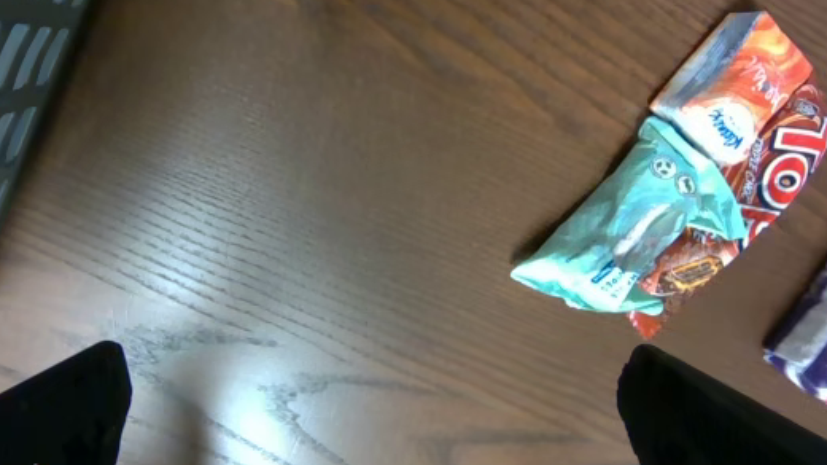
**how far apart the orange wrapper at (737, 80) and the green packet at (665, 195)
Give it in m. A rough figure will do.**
about 0.07 meters

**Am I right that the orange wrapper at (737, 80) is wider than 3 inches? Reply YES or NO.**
NO

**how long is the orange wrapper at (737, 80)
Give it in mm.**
about 74 millimeters

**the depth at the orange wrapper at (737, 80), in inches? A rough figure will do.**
about 11 inches

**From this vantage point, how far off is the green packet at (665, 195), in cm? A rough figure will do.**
about 28 centimeters

